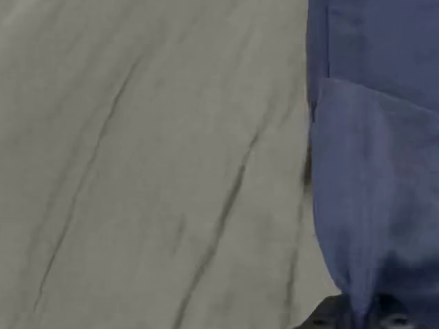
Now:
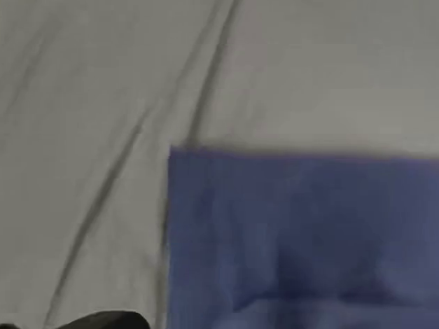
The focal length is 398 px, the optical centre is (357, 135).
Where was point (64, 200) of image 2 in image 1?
[169, 242]
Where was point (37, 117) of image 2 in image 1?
[132, 153]
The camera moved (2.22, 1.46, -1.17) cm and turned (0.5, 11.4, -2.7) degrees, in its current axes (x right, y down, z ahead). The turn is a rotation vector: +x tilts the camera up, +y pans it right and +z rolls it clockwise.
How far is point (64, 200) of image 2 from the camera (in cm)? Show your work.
Match in image 1: (169, 242)
Lens distortion: too large to triangulate
Depth by eye ≈ 16.1 cm
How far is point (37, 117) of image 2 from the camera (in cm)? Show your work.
Match in image 1: (132, 153)
Lens distortion: too large to triangulate
Depth by eye ≈ 17.0 cm
